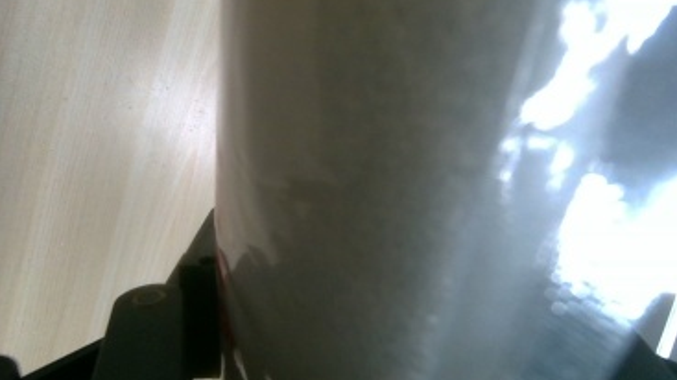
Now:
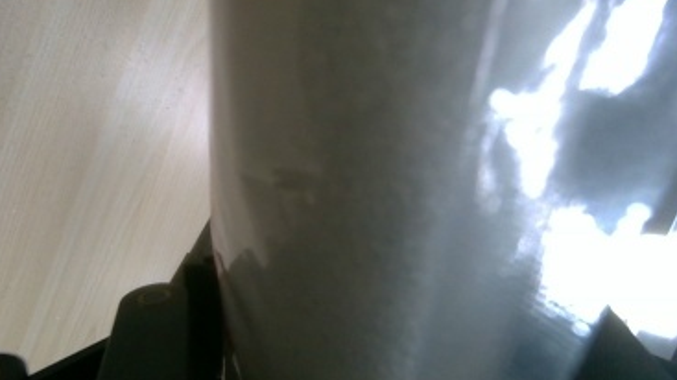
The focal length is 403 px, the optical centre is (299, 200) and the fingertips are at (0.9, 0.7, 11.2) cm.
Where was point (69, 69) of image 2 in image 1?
[100, 106]
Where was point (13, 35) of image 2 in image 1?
[50, 82]
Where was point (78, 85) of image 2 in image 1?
[109, 120]
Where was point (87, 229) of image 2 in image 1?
[128, 254]
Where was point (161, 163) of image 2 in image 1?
[189, 183]
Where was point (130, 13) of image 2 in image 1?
[149, 46]
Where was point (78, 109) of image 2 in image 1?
[111, 143]
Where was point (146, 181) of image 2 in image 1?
[177, 203]
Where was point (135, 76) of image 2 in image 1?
[159, 104]
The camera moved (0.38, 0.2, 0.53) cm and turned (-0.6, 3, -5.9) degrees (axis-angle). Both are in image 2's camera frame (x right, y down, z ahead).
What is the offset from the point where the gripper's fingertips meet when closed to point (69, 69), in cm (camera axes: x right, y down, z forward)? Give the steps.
Same point in image 1: (100, 106)
Lens distortion: small
Corrected for the turn = (100, 106) rotated by (0.6, -3, 5.9) degrees = (84, 77)
Disparity in x = 84 - 69 = 15 px
Pixels from centre = 84 - 299 = -215 px
Depth = (focal length * move right - pixels from centre * move ahead) / disparity = (403 * 0.38 - (-215) * 0.53) / 15 = (153.14 - (-113.95)) / 15 = 267.09 / 15 = 17.8 cm
Right of the camera ≈ -10.3 cm
Down from the camera ≈ -5.9 cm
Offset = (right, down, depth) - fingertips = (-10.3, -5.9, 17.8) - (0.9, 0.7, 11.2) = (-11.2, -6.6, 6.6) cm
Would the fingertips close on that exact spot? no
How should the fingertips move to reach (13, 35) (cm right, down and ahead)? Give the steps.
Same point in image 1: (50, 82)
Lens distortion: small
Corrected for the turn = (50, 82) rotated by (0.6, -3, 5.9) degrees = (33, 46)
Disparity in x = 33 - 13 = 20 px
Pixels from centre = 33 - 299 = -266 px
Depth = (focal length * move right - pixels from centre * move ahead) / disparity = (403 * 0.38 - (-266) * 0.53) / 20 = (153.14 - (-140.98)) / 20 = 294.12 / 20 = 14.7 cm
Right of the camera ≈ -10.6 cm
Down from the camera ≈ -6.1 cm
Offset = (right, down, depth) - fingertips = (-10.6, -6.1, 14.7) - (0.9, 0.7, 11.2) = (-11.5, -6.8, 3.5) cm
Would the fingertips close on that exact spot? no
